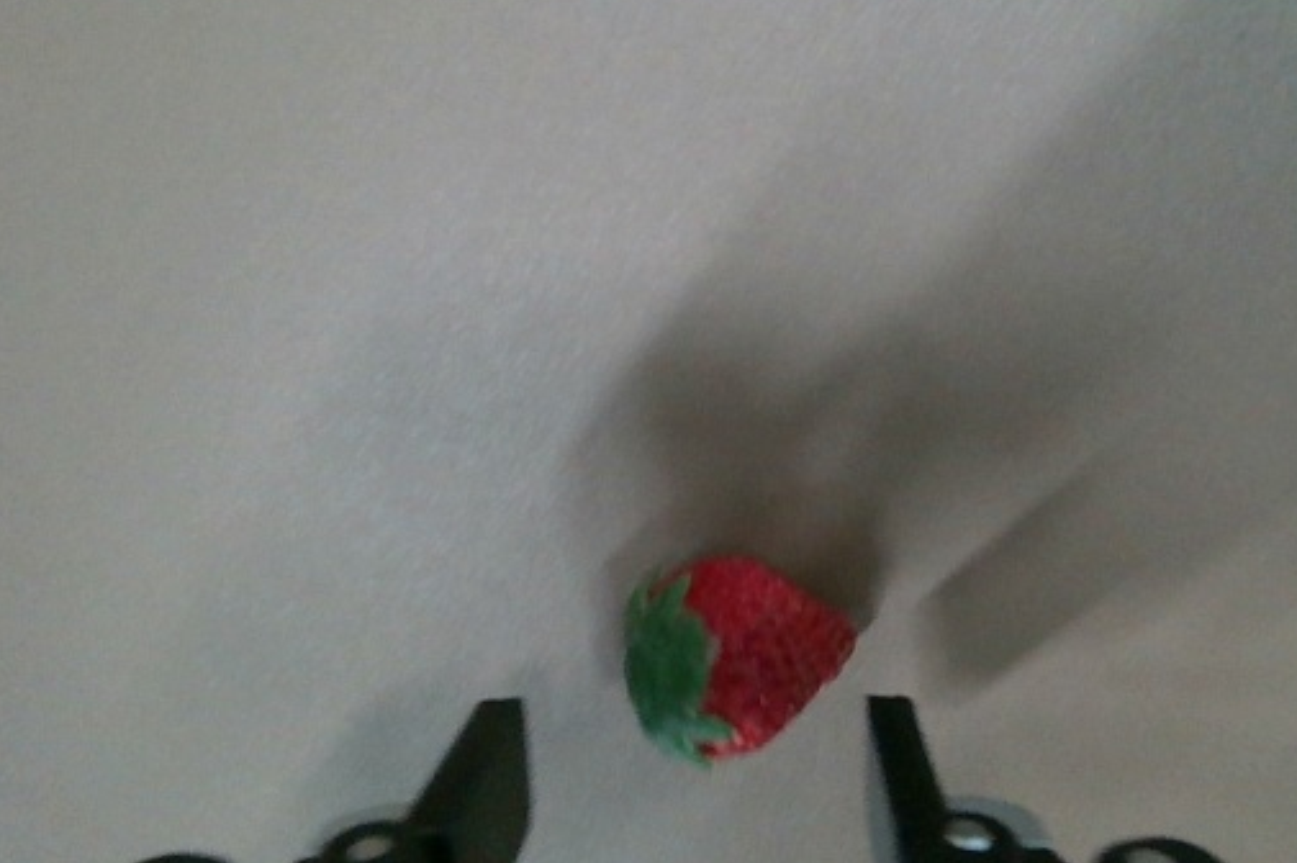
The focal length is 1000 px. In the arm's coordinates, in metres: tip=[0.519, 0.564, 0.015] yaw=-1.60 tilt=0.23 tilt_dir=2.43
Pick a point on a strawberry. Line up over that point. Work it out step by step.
Strawberry: at (735, 658)
Spot straight below the gripper: (696, 738)
Offset right in the picture ≈ 0.008 m
Offset up in the picture ≈ 0.022 m
Picture right, in the arm's axes = (cos(yaw), sin(yaw)) = (cos(-1.60), sin(-1.60)) = (-0.029, -1.000)
Picture up, in the arm's axes = (-sin(yaw), cos(yaw)) = (1.000, -0.029)
Move = offset right × picture right + offset up × picture up = 0.008 × (-0.029, -1.000) + 0.022 × (1.000, -0.029) = (0.022, -0.009) m
Goal = tip + move = (0.519, 0.564) + (0.022, -0.009) = (0.541, 0.555) m
Length of the move = √(0.022² + (-0.009)²) = 0.024 m
Lined up before moving (within 0.02 m)? 0.024 ≥ 0.02, so no
